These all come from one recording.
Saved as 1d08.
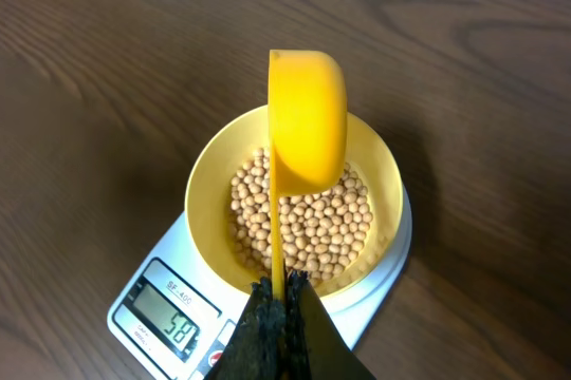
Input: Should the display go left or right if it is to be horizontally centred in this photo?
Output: right
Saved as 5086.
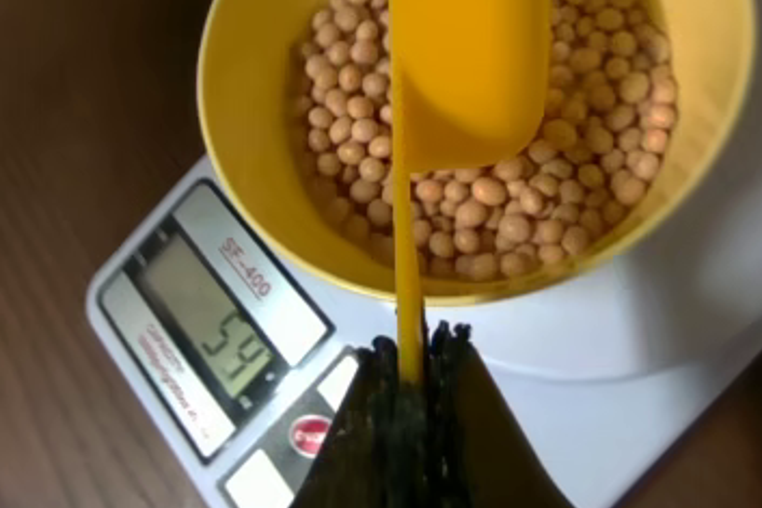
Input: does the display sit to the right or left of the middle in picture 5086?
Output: left
